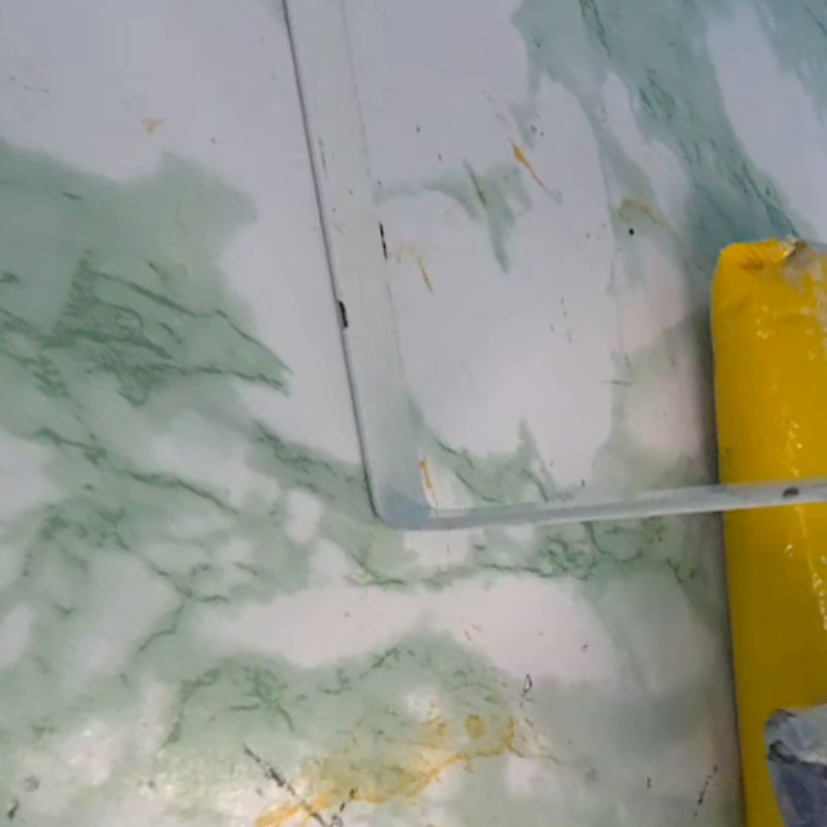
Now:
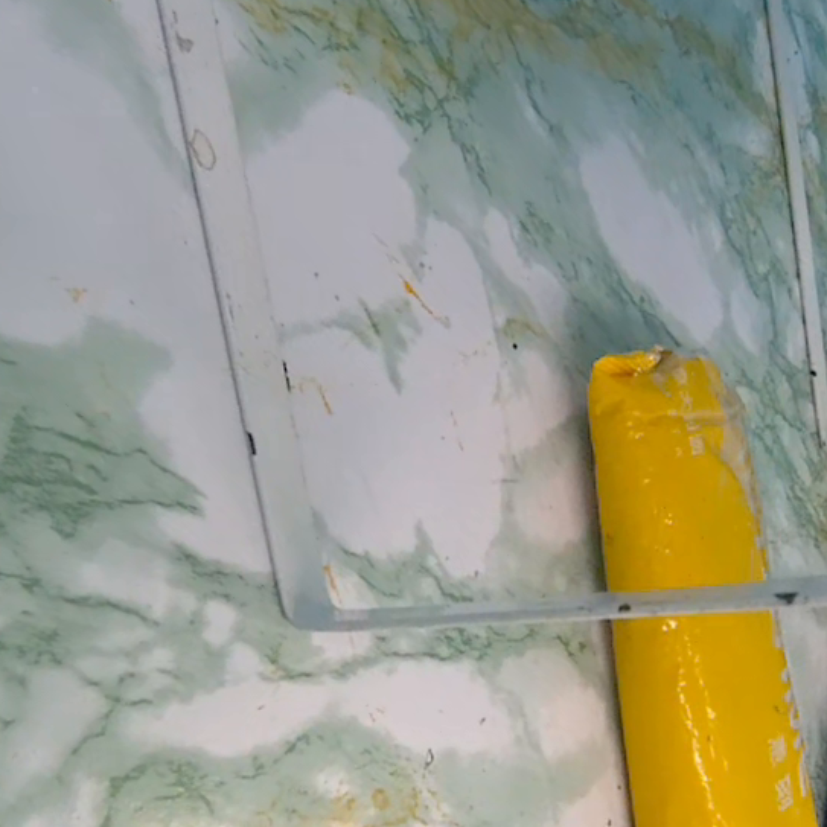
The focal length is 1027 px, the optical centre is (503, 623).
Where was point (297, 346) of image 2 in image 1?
[395, 208]
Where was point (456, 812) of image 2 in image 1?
[554, 745]
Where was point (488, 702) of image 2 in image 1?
[591, 627]
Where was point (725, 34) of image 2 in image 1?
out of view
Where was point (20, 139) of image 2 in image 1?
out of view
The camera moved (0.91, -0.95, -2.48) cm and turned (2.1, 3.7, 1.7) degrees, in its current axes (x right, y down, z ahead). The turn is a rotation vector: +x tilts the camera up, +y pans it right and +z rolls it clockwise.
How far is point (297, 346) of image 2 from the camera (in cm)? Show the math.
Match in image 1: (395, 208)
Lens distortion: small, but non-square pixels can throw off triangulation
Depth ≈ 21.6 cm
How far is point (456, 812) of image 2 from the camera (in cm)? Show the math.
Match in image 1: (554, 745)
Lens distortion: small, but non-square pixels can throw off triangulation
Depth ≈ 24.9 cm
